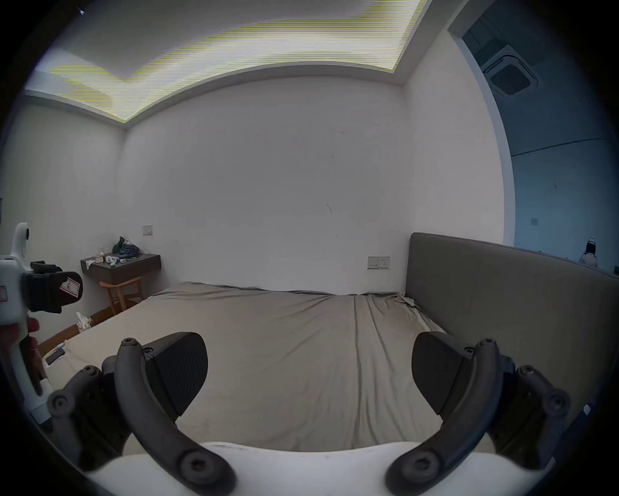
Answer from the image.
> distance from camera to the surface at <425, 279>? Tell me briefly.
About 1.0 m from the camera.
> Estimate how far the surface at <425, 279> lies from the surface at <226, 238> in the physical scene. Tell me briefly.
Somewhere around 1.5 m.
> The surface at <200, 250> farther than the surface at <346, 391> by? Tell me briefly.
Just about 0.9 m.
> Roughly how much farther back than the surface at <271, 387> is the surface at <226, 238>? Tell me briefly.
Estimated 0.9 m.
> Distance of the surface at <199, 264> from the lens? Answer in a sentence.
Its depth is about 1.4 m.
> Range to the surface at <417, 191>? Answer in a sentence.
The depth is 1.2 m.
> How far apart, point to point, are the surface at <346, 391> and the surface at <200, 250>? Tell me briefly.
About 1.5 m apart.
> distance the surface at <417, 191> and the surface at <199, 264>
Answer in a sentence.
The distance is about 1.9 m.
